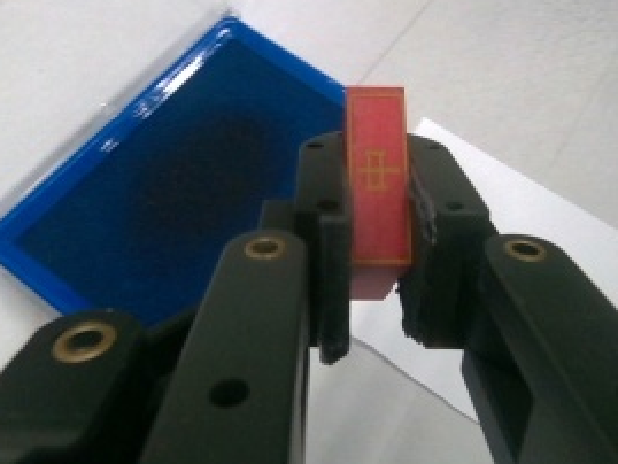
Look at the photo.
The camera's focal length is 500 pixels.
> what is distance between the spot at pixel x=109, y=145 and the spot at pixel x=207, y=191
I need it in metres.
0.042
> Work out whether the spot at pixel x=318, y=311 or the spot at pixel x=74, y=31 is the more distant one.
spot at pixel x=74, y=31
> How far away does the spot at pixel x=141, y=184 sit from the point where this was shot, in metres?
0.184
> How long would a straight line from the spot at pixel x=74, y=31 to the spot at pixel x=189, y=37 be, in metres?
0.050
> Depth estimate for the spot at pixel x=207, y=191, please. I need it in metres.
0.184
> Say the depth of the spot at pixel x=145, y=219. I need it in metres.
0.179
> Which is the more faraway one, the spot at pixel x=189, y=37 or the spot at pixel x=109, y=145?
spot at pixel x=189, y=37
